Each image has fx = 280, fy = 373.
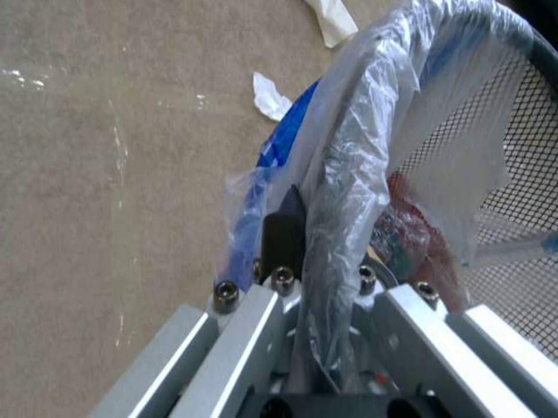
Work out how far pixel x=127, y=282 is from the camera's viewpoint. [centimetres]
44.0 cm

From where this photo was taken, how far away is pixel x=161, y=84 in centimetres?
57.1 cm

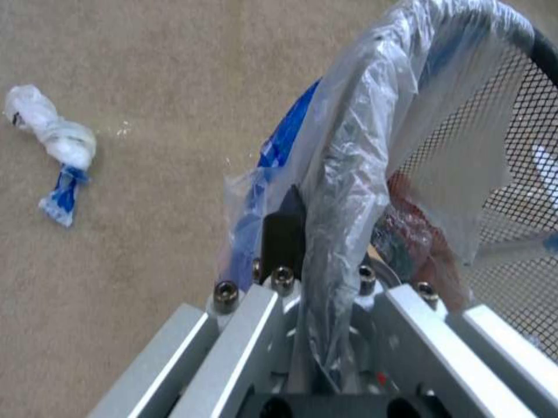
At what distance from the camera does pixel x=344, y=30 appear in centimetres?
89.9 cm

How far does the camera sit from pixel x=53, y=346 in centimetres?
38.8 cm

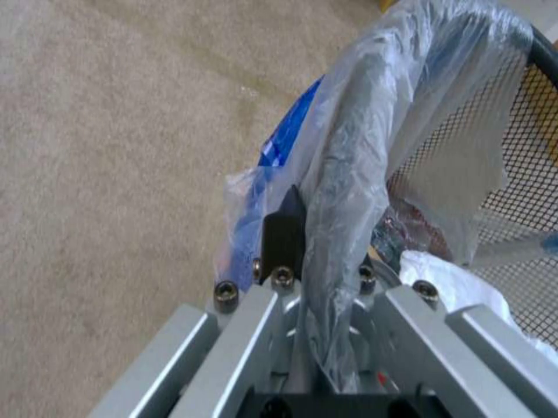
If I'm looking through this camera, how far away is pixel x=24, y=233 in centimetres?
40.4 cm

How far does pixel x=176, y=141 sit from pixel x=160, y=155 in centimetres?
3.7 cm

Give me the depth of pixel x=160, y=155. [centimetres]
51.8 cm

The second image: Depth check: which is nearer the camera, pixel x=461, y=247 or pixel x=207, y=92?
Pixel x=461, y=247

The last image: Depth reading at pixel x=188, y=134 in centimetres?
55.4 cm

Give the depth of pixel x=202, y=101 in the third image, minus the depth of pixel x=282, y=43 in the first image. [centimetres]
-19.6 cm

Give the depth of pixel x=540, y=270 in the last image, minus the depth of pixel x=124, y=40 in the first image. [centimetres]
-37.8 cm

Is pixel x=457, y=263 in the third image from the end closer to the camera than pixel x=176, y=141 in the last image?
Yes

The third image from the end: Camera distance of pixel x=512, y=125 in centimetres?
15.2 cm

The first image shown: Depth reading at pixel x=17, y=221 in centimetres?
39.8 cm

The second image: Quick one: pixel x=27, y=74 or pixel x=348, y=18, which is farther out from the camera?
Pixel x=348, y=18

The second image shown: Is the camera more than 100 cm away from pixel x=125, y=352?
No

